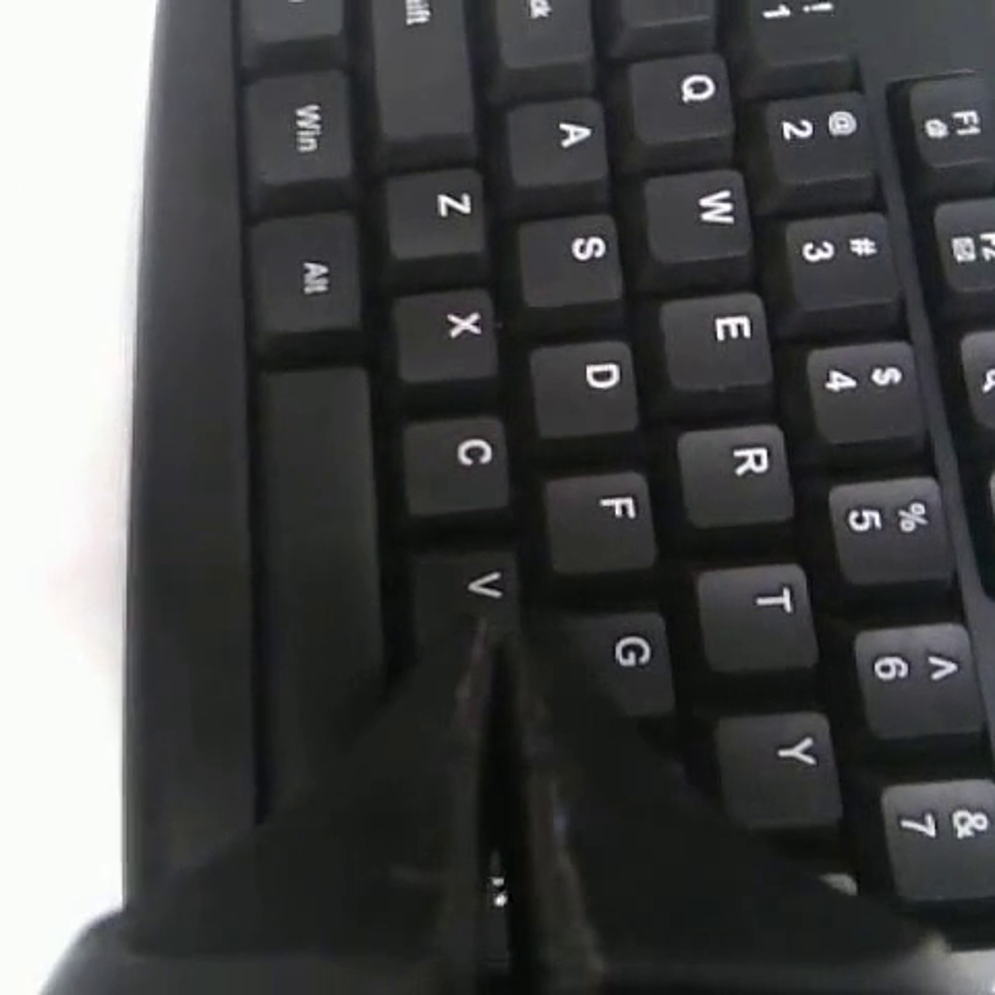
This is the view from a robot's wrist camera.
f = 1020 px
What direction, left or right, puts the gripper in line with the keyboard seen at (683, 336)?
Right, judging by the image.
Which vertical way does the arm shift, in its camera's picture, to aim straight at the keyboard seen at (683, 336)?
Up, in its own frame.
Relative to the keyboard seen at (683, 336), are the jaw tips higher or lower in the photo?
In the photo, the jaw tips appear lower than the keyboard seen at (683, 336).
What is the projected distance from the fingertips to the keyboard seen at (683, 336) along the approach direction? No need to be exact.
40 mm or so.
